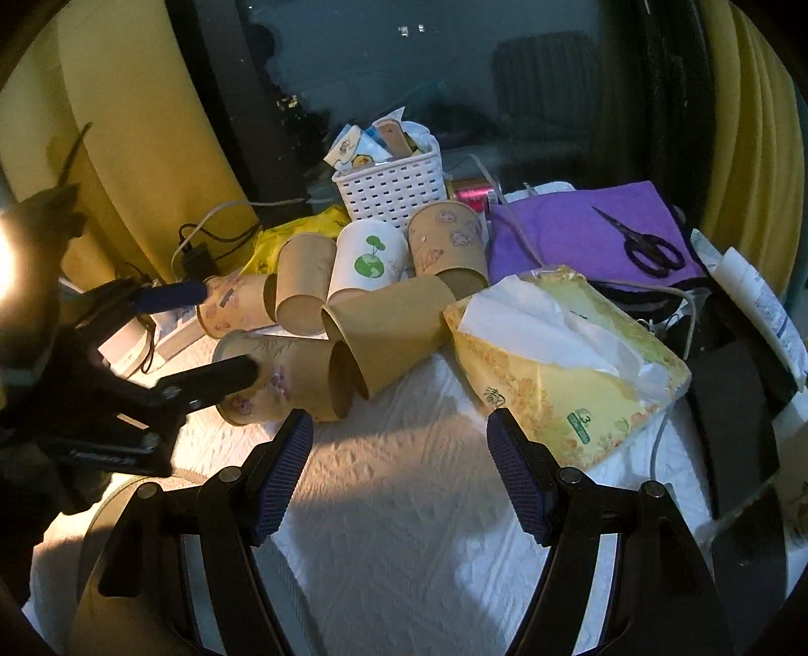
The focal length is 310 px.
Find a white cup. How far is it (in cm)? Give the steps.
Position in the image: (371, 249)
Endpoints: (336, 258), (403, 270)
Apparent size = √((403 − 336)² + (270 − 258)²) = 68 px
Actual size ≈ 5.8 cm
Depth = focal length × actual size / apparent size = 310 × 5.8 / 68 = 26.4 cm
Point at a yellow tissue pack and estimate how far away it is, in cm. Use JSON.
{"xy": [579, 411], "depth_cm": 11.1}
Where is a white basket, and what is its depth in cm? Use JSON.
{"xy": [391, 192], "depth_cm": 26.2}
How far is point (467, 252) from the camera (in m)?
0.22
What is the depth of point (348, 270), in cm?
23.8
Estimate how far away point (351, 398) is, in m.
0.21
